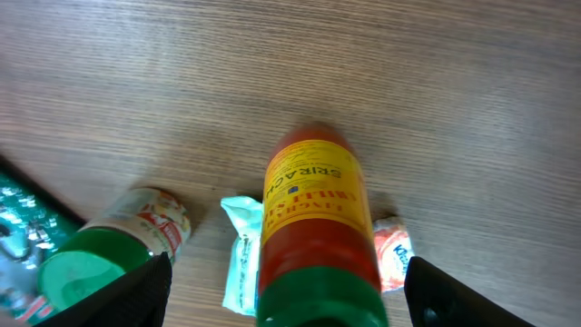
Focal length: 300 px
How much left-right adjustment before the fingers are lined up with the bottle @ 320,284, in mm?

right: 10 mm

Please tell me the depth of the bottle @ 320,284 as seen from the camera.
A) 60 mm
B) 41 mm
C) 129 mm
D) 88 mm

D

